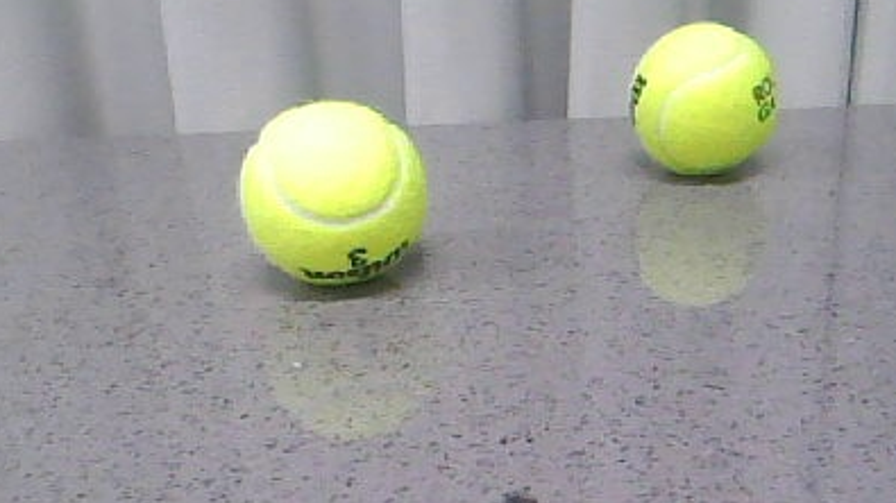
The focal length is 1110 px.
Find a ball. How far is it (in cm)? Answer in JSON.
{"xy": [330, 184], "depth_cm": 40.3}
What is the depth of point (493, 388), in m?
0.350
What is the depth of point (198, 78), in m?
0.663
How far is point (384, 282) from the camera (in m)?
0.439
